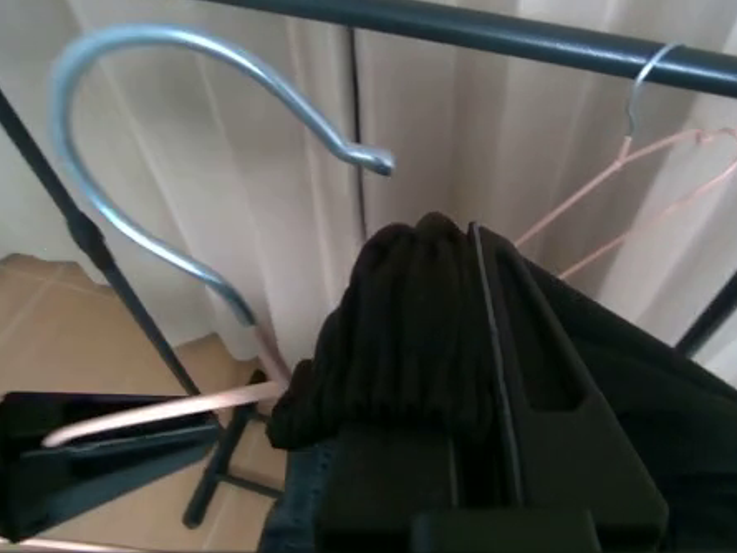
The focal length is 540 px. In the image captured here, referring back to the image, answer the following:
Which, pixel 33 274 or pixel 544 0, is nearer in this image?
pixel 544 0

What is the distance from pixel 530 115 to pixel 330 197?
0.346 m

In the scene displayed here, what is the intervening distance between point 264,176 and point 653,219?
56.5 centimetres

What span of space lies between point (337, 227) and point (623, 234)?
44.8 centimetres

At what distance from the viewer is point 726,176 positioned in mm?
583

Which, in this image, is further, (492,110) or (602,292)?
(602,292)

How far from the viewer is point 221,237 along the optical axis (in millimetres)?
1001

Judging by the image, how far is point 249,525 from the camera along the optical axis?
3.954 ft

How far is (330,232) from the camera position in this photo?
0.911 m

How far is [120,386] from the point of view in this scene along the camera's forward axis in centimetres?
135.1

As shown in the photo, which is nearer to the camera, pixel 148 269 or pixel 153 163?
pixel 153 163

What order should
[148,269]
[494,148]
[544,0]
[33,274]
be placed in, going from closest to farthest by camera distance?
[544,0]
[494,148]
[148,269]
[33,274]

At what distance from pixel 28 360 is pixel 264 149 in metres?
1.010

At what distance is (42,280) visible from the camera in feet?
5.027

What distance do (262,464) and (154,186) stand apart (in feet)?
2.318

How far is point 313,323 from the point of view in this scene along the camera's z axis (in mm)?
1205

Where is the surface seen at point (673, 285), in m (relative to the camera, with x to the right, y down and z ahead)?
(0.462, 0.014, 0.766)

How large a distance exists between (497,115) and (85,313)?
1279 mm

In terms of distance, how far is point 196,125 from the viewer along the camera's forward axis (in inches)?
30.52

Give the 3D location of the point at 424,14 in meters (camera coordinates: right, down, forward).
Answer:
(0.036, -0.169, 0.335)

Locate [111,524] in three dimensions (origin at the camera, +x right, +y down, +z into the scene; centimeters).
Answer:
(-56.1, 54.3, 120.6)

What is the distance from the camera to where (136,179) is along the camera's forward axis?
89.5 cm

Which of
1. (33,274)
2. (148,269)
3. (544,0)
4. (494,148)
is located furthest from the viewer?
(33,274)
